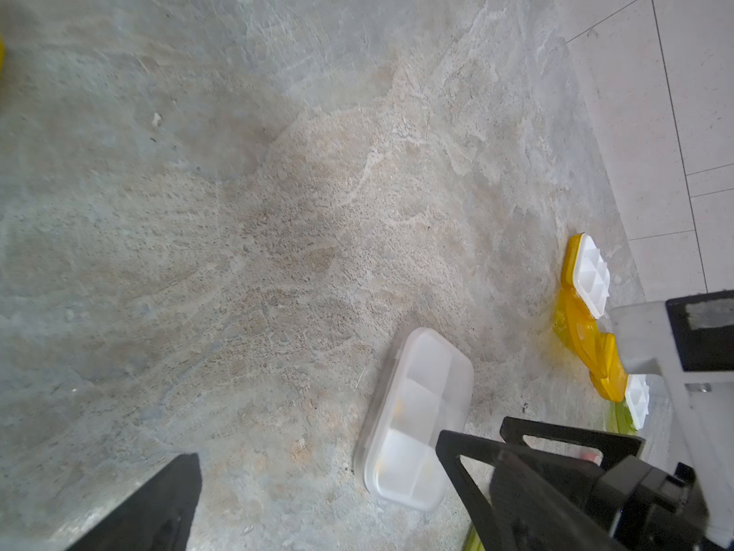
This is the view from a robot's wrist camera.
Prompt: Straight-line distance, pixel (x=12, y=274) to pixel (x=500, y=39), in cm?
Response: 37.8 cm.

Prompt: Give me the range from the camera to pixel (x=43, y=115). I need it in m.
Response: 0.100 m.

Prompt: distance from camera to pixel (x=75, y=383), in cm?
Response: 9.9 cm.

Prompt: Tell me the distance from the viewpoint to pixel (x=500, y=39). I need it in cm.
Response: 30.4 cm.

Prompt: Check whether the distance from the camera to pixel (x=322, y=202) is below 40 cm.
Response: Yes.

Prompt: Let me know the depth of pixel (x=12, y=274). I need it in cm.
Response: 9.2 cm.

